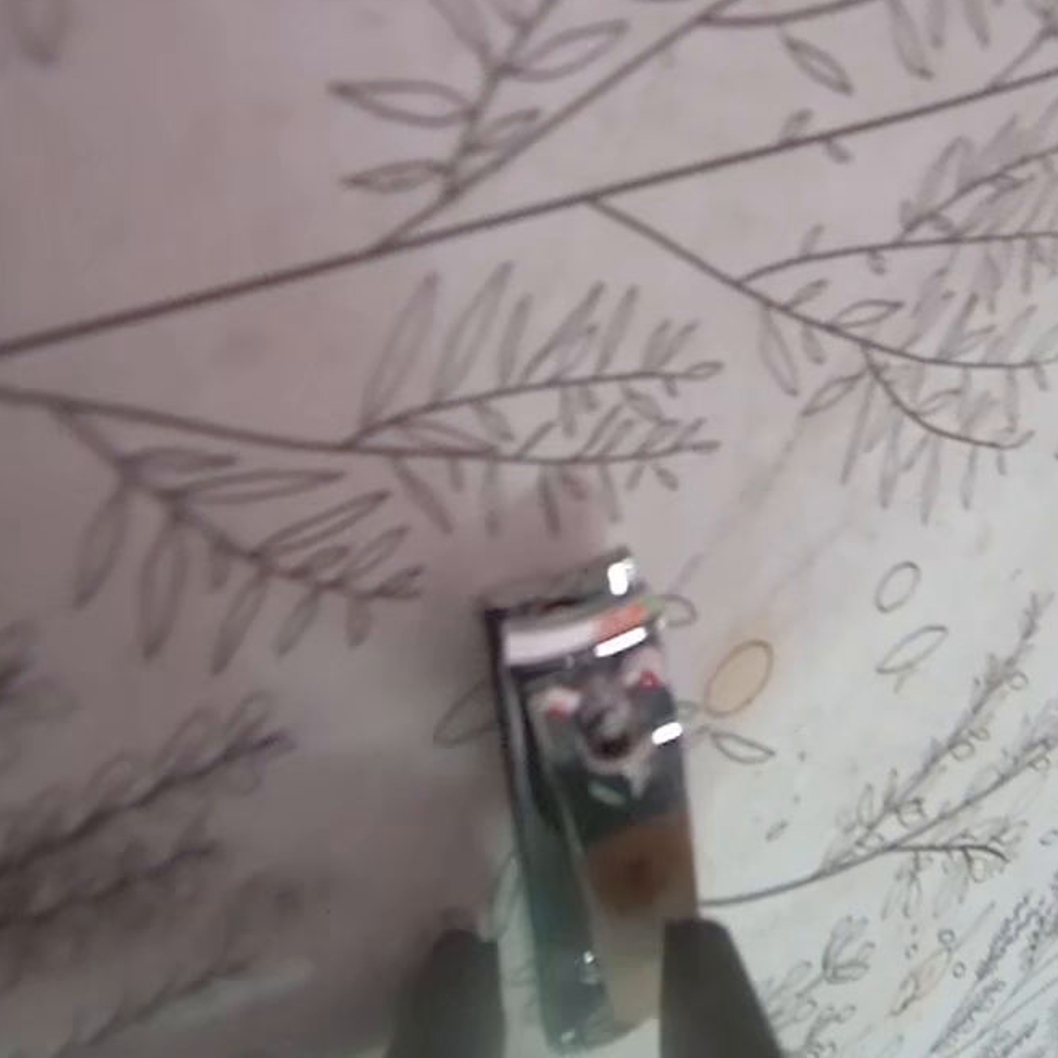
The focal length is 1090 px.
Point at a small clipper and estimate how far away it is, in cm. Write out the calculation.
Position in the image: (593, 739)
Edges: (513, 813), (685, 787)
Apparent size = √((685 − 513)² + (813 − 787)²) = 174 px
Actual size ≈ 1.5 cm
Distance from the camera = focal length × actual size ÷ apparent size = 1090 × 1.5 ÷ 174 = 9.4 cm
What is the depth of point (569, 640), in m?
0.085
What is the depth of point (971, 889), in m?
0.163
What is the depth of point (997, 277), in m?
0.107
